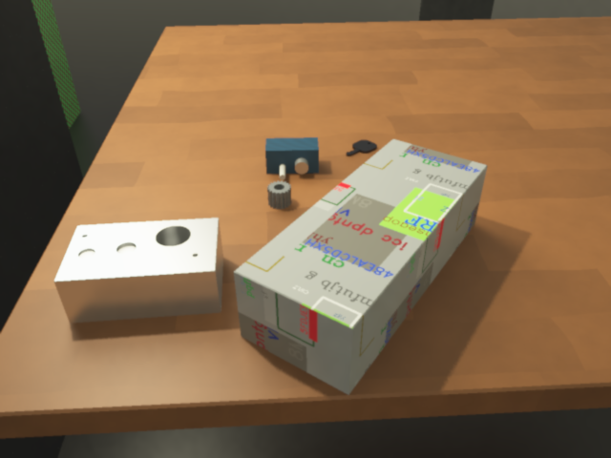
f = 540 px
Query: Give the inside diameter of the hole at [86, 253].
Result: About 1.4 centimeters.
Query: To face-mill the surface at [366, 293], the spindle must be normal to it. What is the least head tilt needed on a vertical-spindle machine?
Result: About 0 degrees.
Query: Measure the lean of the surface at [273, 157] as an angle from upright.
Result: About 0 degrees.
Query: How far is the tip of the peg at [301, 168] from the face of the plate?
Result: About 1.0 centimeters.
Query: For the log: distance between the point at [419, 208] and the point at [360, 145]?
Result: About 25.1 centimeters.
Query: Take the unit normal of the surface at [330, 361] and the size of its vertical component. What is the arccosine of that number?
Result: About 90 degrees.
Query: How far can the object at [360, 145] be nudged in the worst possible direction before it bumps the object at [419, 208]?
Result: About 9.5 centimeters.
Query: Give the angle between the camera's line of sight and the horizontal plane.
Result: About 36 degrees.
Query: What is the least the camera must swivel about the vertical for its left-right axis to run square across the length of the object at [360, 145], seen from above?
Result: About 48 degrees.
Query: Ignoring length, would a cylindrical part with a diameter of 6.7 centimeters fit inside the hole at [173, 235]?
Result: No.
